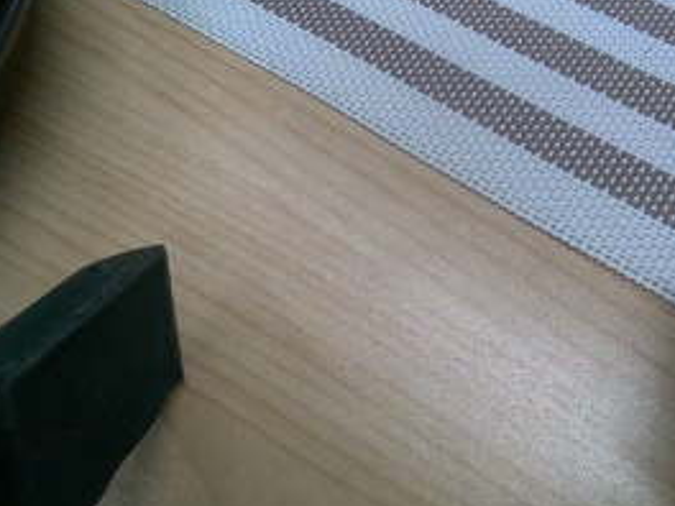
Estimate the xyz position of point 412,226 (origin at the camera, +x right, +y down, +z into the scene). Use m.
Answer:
(0.015, -0.005, 0.107)

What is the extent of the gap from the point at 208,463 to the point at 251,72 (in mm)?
82

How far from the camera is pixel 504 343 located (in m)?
0.10

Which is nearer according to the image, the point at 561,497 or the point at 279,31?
the point at 561,497

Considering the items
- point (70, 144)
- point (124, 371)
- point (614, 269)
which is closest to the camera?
point (124, 371)

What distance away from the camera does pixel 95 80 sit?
0.13 m

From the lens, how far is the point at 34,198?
0.12 m

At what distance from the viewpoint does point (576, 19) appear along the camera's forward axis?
0.409ft

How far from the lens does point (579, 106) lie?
11.4 centimetres

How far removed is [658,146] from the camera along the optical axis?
0.355ft

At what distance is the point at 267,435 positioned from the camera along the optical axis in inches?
3.68

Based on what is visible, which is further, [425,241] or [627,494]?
[425,241]

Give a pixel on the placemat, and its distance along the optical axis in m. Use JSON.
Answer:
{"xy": [625, 93], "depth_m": 0.115}

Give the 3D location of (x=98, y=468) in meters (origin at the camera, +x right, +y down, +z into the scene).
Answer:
(-0.028, 0.026, 0.070)

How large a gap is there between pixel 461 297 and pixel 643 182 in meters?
0.04

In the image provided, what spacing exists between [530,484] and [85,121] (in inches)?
4.48

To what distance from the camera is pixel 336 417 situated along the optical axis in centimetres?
9.3

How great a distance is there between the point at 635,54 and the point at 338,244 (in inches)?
3.20
